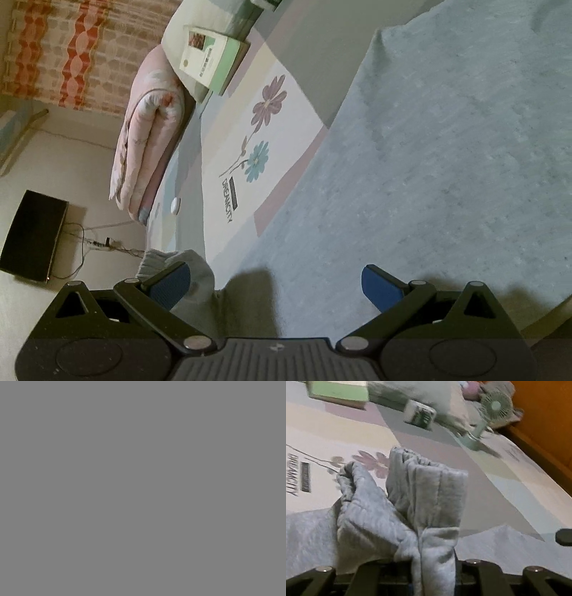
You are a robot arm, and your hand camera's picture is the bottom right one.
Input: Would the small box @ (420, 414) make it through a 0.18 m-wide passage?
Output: Yes
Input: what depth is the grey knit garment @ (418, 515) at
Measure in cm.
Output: I'd say 10.7 cm.
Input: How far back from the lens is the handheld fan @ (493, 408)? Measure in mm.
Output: That's 854 mm.
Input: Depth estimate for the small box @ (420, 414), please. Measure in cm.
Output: Around 79.3 cm.
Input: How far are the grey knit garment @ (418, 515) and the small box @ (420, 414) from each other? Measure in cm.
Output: 71.7 cm
